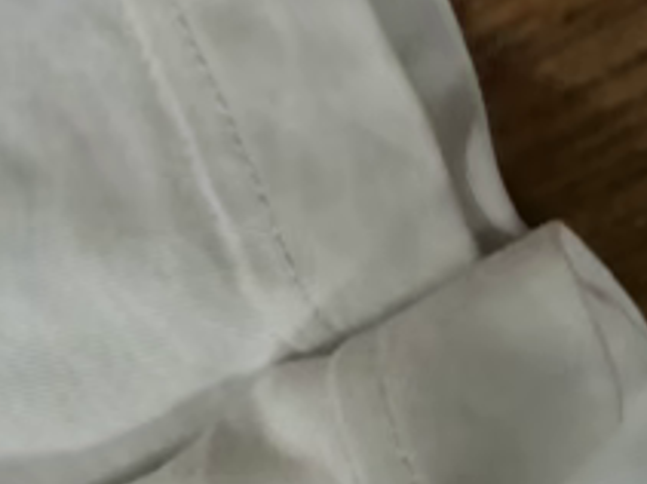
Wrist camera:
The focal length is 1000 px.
### Find the depth of the spot at (29, 353). Use cm.
12.3cm

### How far off is the spot at (154, 240) from whoever took this picture (cm)?
11.4cm

### If I'm looking through this camera, how far away is the spot at (26, 56) (cm)?
11.1cm

### 19cm: is the spot at (608, 384) farther than that from the camera? Answer yes or no.
No

### What's the range from the camera to the spot at (571, 56) (cm)?
9.7cm

### Is distance camera to the spot at (525, 157) smaller than 18cm? Answer yes or no.
Yes

